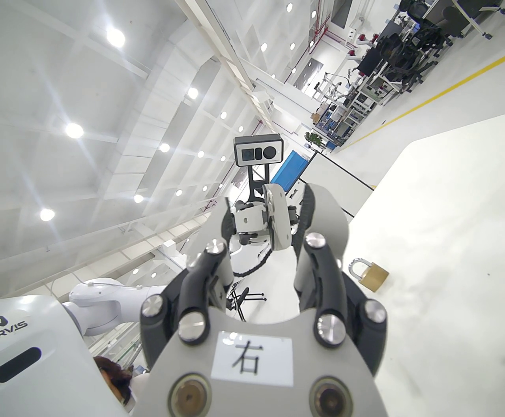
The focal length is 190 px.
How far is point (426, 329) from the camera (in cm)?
20.4
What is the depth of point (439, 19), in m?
2.414
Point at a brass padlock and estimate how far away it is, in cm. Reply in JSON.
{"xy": [374, 275], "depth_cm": 32.3}
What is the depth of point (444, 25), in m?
2.451
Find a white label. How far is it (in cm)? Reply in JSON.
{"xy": [242, 358], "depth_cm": 5.0}
